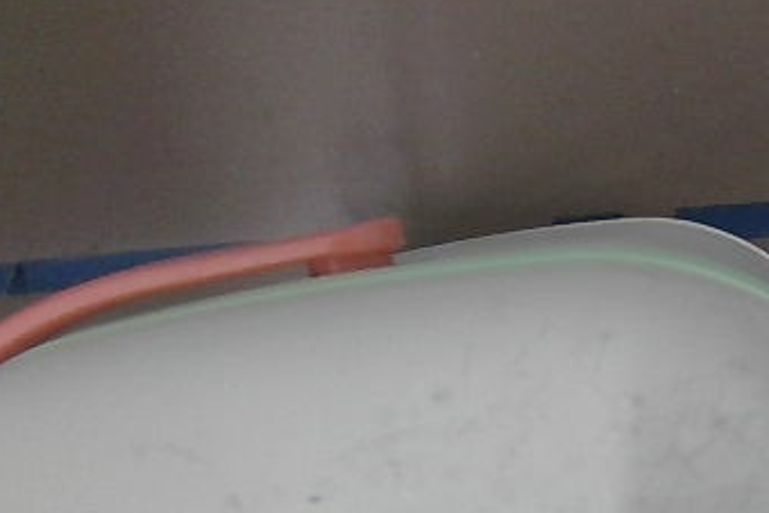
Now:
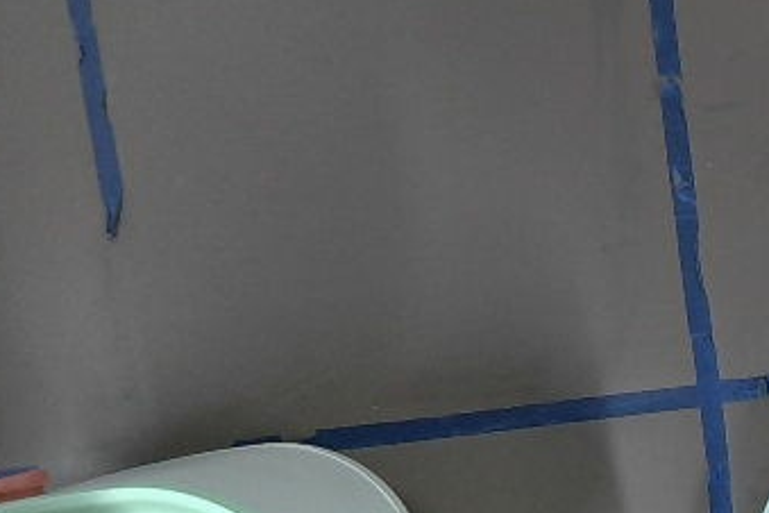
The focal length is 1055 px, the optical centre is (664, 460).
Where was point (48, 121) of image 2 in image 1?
out of view
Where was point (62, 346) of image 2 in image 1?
[302, 55]
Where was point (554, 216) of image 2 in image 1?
out of view
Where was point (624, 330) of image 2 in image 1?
out of view
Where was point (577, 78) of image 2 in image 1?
out of view
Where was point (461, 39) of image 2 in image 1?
out of view
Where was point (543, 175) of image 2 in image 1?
out of view
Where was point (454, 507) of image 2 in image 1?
out of view
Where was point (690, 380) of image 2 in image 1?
out of view
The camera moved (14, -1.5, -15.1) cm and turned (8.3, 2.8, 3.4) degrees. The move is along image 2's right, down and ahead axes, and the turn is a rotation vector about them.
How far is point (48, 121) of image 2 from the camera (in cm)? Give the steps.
In image 1: out of view, so can't triangulate
Depth ≈ 44.9 cm
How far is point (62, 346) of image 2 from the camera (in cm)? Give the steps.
In image 1: (302, 55)
Lens distortion: small
Corrected for the turn = (302, 55) rotated by (-8.3, -2.8, -3.4) degrees = (241, 239)
Shift in x = 241 - 62 = 179 px
Pixels from centre = 241 - 664 = -423 px
Depth = (focal length × move right - pixels from centre × move ahead) / shift = (1055 × 14 - (-423) × (-15.1)) / 179 = (14770 - 6387.3) / 179 = 8382.7 / 179 = 46.8 cm
